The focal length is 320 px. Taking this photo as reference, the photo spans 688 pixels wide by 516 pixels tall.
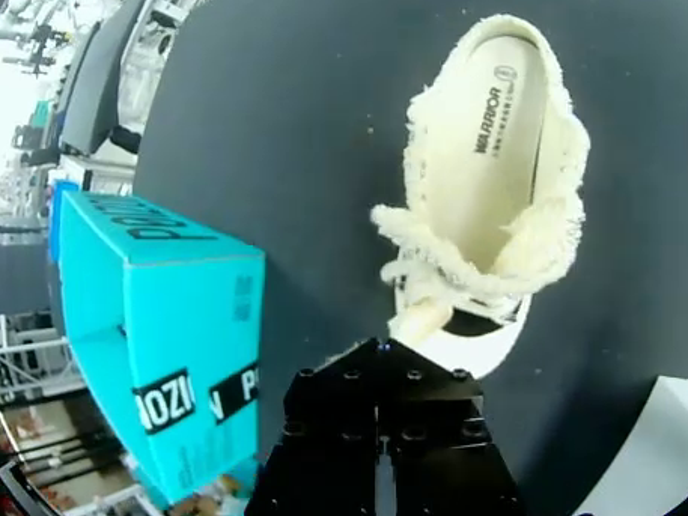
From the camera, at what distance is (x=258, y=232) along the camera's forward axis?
331 millimetres

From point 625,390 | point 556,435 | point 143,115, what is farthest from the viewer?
point 143,115

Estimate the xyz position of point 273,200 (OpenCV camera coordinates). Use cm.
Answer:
(-7.3, -5.7, 31.9)

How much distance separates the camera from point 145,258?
21.1 cm

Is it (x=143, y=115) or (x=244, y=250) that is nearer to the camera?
(x=244, y=250)

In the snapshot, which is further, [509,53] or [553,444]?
[553,444]

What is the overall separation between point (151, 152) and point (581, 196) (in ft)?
1.99

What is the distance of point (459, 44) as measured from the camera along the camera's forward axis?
170mm

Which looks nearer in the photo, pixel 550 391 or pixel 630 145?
pixel 630 145

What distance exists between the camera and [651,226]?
15.2 centimetres

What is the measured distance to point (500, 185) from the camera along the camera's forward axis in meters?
0.19

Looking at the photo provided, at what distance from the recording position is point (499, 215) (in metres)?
0.19

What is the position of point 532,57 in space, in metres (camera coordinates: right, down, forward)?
(0.128, -0.138, 0.160)

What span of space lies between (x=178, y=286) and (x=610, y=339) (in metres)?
0.34

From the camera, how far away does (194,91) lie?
398 mm

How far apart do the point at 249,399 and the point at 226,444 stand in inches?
2.67

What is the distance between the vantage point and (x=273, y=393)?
13.39 inches

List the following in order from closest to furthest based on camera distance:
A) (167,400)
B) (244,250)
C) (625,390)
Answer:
(625,390) → (167,400) → (244,250)

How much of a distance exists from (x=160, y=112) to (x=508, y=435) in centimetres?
66.6

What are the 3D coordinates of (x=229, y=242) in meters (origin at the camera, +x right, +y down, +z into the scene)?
(-0.123, -0.014, 0.326)

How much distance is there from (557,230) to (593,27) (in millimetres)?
215

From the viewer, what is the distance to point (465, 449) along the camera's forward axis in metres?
0.06

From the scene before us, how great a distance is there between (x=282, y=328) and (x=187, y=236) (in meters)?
0.14
